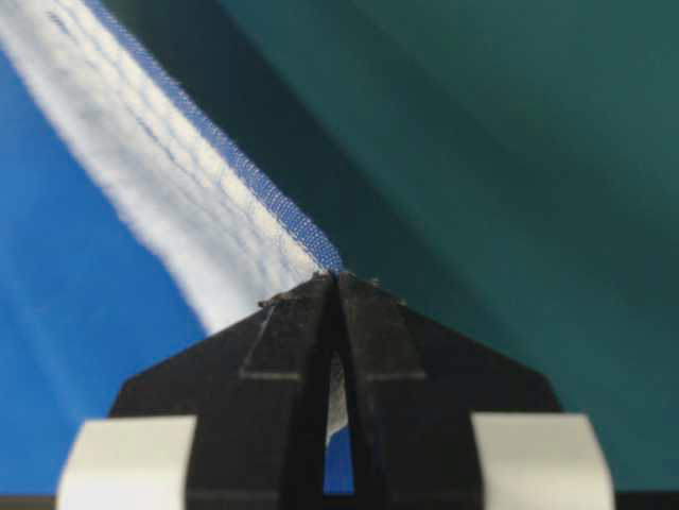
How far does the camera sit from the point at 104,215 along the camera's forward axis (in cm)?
49.9

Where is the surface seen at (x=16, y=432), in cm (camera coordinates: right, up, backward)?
(-18.7, -9.9, -40.5)

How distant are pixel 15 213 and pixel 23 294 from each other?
0.223 ft

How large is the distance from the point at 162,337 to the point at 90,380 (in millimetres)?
53

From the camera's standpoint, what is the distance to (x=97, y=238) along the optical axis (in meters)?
0.487

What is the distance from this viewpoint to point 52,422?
1.351 ft

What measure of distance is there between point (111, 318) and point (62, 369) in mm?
46

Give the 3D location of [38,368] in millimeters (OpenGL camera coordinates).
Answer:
(-184, -64, -428)

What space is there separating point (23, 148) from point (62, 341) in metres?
0.167

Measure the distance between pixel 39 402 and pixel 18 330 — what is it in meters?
0.052

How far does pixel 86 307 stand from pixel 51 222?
2.92 inches

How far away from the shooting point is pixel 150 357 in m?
0.448

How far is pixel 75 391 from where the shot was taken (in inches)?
16.72

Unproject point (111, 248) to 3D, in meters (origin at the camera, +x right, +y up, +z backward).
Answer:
(-0.157, 0.012, -0.485)

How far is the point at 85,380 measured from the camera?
43.0 cm

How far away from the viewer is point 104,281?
1.542 feet

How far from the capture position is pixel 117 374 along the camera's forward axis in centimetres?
43.6

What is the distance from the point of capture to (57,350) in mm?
437
